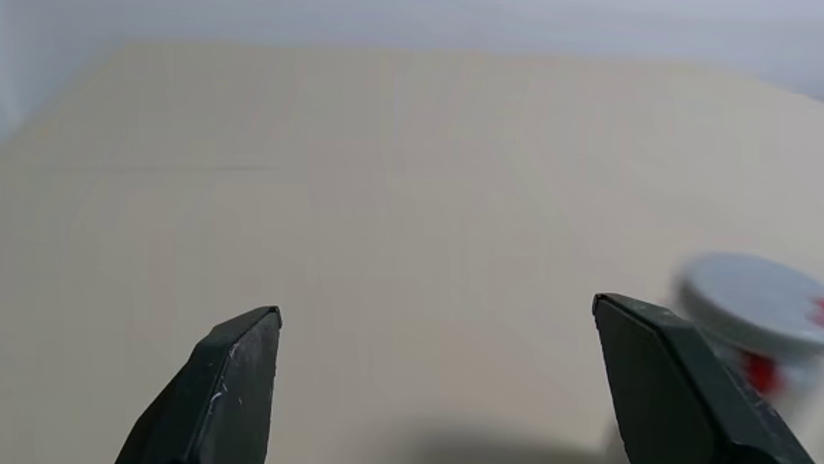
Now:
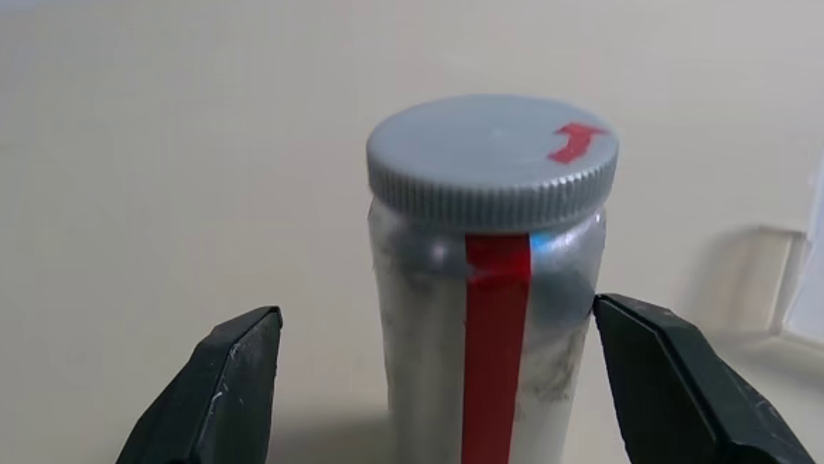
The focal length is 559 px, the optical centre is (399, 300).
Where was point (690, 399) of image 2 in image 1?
on the gripper
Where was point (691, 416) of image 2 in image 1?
on the gripper
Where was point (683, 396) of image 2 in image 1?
on the gripper
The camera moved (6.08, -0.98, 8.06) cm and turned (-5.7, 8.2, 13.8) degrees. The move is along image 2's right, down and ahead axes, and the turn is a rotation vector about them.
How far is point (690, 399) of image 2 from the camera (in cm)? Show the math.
Match in image 1: it moves with the camera, so can't triangulate
Depth ~ 8.6 cm
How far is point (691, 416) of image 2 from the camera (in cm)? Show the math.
Match in image 1: it moves with the camera, so can't triangulate
Depth ~ 8.5 cm
